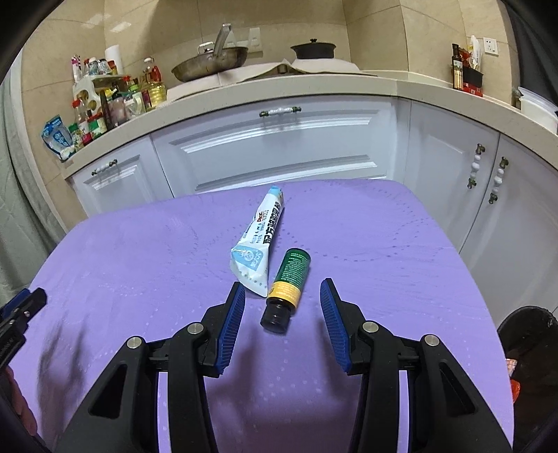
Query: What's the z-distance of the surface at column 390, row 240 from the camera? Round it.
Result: 20cm, roughly.
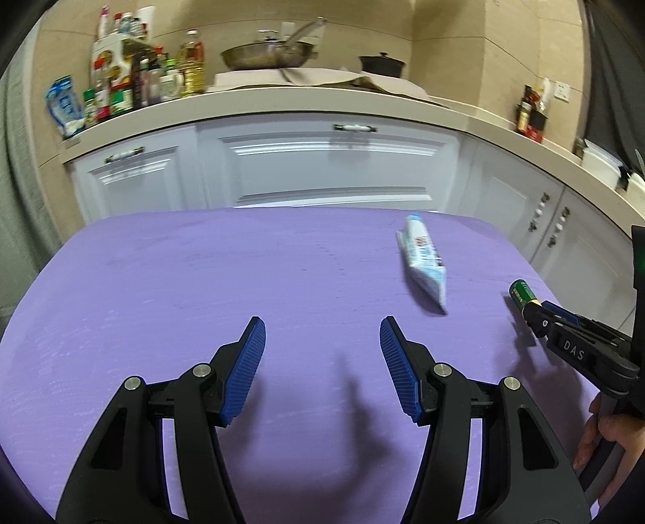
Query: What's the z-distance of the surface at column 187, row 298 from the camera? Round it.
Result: 21cm, roughly.
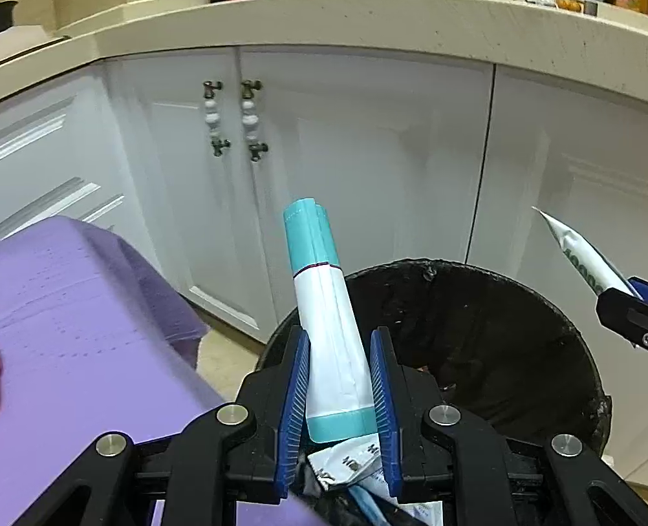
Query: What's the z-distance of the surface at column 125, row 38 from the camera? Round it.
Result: 56cm, roughly.
